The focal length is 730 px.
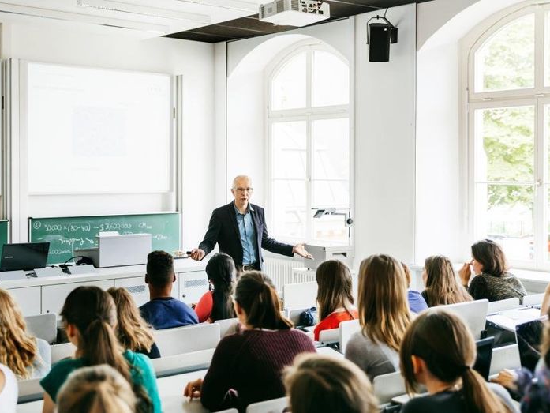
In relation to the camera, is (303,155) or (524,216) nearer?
(524,216)

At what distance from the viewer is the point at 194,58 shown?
27.5 feet

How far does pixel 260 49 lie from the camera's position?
8.09 meters

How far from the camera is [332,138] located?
7837mm

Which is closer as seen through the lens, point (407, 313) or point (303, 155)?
point (407, 313)

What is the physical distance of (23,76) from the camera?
6.95 meters

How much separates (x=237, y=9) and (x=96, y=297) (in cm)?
417

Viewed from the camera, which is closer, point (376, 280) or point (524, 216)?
point (376, 280)

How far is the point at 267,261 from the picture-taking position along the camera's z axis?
8113mm

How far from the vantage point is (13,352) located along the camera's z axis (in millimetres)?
3086

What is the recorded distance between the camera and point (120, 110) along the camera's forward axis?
25.3 ft

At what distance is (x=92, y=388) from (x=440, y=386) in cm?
104

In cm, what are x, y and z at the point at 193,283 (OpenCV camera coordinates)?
(-73, 69, 651)

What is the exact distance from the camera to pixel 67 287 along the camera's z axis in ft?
18.9

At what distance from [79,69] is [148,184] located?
4.69ft

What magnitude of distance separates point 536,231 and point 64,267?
3.96 m

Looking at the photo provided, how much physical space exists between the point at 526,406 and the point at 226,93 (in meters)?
6.85

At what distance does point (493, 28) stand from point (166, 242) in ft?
13.2

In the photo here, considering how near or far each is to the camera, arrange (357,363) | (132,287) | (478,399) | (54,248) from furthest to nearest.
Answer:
(54,248), (132,287), (357,363), (478,399)

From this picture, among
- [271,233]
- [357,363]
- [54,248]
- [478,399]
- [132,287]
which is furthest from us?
[271,233]

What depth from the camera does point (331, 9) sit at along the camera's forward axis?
21.9 ft

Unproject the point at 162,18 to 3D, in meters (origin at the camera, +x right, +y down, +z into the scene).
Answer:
(-1.02, -1.72, 6.61)

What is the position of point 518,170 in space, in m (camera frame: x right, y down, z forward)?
(2.10, -0.31, 6.36)
